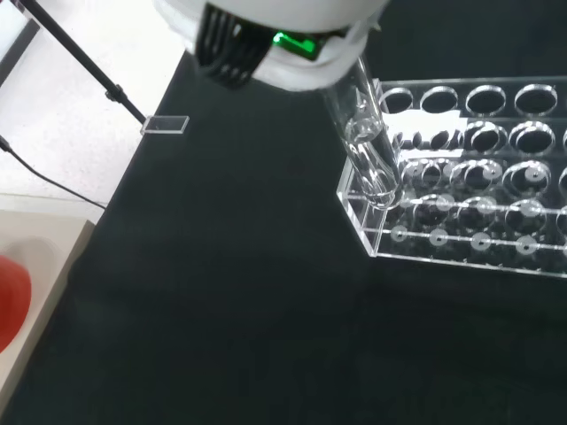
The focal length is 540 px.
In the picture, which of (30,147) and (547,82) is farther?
(30,147)

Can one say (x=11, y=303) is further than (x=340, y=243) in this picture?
Yes

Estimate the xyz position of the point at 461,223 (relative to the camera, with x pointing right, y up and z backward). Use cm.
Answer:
(10.3, -0.6, -32.1)

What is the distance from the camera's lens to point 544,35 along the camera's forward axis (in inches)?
14.86

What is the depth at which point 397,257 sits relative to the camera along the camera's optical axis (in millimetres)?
331

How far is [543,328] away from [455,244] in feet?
0.212

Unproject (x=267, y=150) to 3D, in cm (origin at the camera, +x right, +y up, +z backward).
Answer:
(-1.4, 4.9, -42.1)

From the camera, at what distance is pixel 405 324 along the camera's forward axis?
0.309m

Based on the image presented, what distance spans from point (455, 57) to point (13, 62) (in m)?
2.517

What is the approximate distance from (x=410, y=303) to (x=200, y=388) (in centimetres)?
14.0

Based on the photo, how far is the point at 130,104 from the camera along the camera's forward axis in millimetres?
1259

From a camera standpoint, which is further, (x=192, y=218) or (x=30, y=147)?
(x=30, y=147)

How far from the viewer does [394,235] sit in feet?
1.099

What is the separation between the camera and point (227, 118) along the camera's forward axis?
459 mm

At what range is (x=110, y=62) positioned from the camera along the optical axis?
2013 mm

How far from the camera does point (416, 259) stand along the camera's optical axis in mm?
326

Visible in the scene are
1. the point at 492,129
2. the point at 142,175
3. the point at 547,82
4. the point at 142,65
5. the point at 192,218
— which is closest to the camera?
the point at 547,82

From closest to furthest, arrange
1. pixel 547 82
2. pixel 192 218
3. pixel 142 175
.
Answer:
1. pixel 547 82
2. pixel 192 218
3. pixel 142 175

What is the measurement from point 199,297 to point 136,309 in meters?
0.051

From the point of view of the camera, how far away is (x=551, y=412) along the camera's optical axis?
26.1 cm

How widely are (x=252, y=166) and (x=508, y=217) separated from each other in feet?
0.626

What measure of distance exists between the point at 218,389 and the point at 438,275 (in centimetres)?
14.9

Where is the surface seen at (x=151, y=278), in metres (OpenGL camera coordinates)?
(-0.099, -0.048, -0.399)
